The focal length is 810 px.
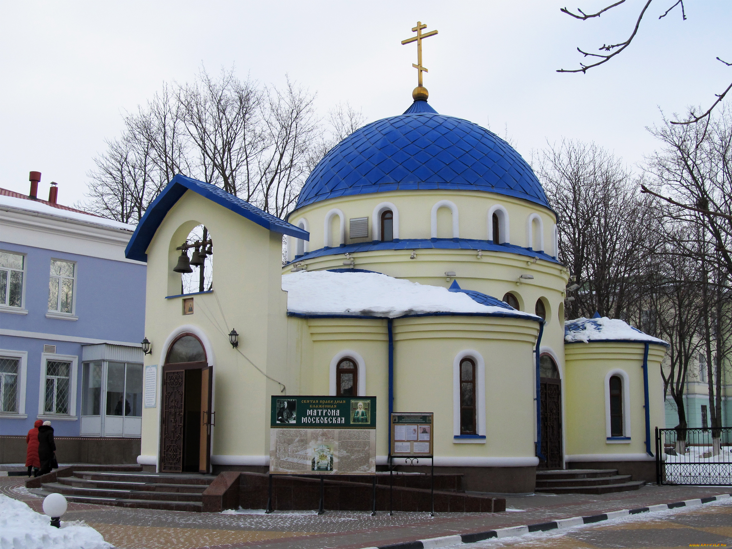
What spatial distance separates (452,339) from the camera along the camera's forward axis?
1488cm

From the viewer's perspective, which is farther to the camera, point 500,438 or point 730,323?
point 730,323

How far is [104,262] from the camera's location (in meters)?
23.0

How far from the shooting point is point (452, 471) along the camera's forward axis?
1448 cm

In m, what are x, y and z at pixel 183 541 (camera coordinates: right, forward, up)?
(-2.03, 8.98, -2.98)

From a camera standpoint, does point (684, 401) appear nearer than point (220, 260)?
No

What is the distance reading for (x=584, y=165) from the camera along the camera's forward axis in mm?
30250

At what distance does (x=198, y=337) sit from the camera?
48.6ft

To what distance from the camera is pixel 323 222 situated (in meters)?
19.2

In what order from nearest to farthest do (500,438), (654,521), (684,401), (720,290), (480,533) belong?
(480,533), (654,521), (500,438), (720,290), (684,401)

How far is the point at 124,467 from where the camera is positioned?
15.3 m

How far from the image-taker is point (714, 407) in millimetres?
38094

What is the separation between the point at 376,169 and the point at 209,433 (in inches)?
306

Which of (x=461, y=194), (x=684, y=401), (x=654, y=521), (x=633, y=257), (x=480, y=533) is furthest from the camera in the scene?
(x=684, y=401)

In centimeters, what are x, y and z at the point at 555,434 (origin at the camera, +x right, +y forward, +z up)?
(424, 1802, -358)

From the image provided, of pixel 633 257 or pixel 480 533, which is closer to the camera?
pixel 480 533

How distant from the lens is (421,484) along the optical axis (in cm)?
1337

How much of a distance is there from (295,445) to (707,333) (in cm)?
2046

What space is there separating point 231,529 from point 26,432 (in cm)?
1270

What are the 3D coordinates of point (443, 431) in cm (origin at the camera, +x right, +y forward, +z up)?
(140, 1459, -284)

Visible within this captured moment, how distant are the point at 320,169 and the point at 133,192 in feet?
38.7

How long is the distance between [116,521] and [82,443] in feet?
36.0

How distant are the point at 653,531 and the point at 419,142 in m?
11.5
